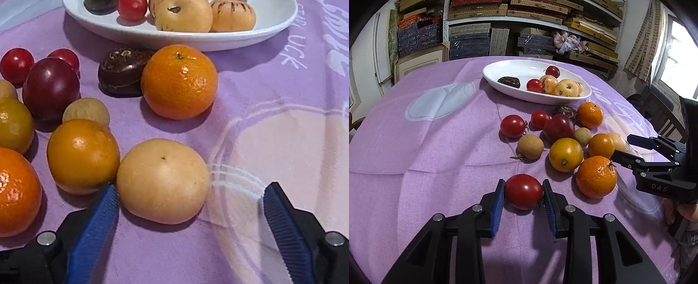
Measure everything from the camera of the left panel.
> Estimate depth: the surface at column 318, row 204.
About 5.3 in.
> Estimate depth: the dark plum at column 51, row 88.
About 5.6 in.
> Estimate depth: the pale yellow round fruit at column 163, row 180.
About 4.4 in.
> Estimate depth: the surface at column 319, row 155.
About 6.1 in.
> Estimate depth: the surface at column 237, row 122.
About 6.3 in.
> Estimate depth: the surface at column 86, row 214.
About 3.6 in.
